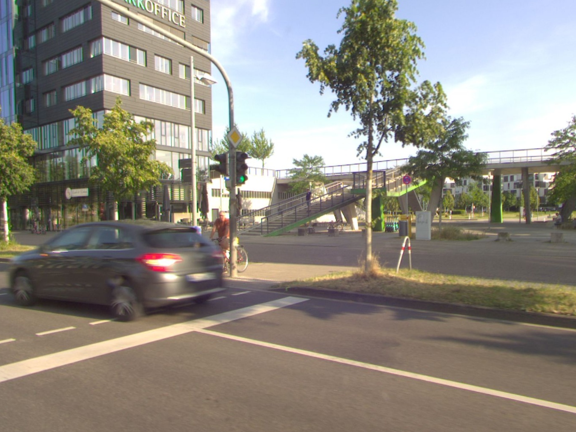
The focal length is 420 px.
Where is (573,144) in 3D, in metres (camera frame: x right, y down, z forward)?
(23.50, -5.62, 32.46)

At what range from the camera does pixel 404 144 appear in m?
9.11

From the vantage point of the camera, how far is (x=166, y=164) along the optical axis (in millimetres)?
16187

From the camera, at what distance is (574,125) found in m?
33.4

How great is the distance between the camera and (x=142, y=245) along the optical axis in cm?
757

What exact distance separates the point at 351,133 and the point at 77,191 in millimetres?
39391

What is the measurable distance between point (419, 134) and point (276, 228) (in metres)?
21.1

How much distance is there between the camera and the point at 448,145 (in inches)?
942

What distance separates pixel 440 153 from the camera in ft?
84.8

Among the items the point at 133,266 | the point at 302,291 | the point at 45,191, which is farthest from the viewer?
the point at 45,191

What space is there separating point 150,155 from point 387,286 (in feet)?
31.6

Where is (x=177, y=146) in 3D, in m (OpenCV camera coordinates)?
(-11.72, -7.12, 46.08)

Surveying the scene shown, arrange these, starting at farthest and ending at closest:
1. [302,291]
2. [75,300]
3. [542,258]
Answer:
1. [542,258]
2. [302,291]
3. [75,300]

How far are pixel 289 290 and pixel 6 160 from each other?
54.6 ft

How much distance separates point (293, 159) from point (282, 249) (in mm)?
29731

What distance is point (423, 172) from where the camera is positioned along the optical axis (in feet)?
76.7

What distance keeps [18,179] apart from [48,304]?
15500mm

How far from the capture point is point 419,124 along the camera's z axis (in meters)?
8.27

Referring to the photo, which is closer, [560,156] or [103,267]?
[103,267]

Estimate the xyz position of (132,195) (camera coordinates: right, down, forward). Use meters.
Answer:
(-5.04, -0.64, 14.21)

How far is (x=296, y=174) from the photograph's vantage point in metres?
49.9

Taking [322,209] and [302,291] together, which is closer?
[302,291]

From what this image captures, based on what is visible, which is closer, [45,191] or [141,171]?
[141,171]
